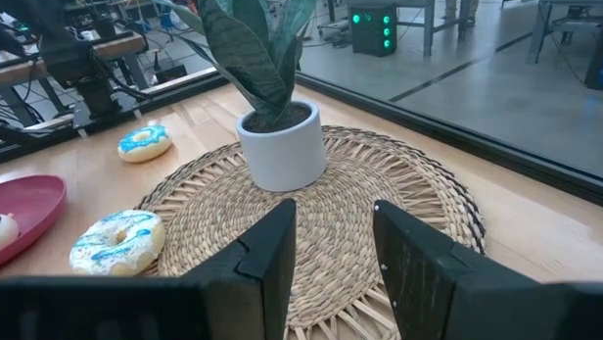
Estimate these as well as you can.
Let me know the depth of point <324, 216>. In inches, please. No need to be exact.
13
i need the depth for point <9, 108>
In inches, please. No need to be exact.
61
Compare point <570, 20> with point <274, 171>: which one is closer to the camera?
point <274, 171>
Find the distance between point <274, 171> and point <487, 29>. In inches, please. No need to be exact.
146
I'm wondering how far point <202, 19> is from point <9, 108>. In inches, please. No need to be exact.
75
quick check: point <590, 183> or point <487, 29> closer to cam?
point <590, 183>
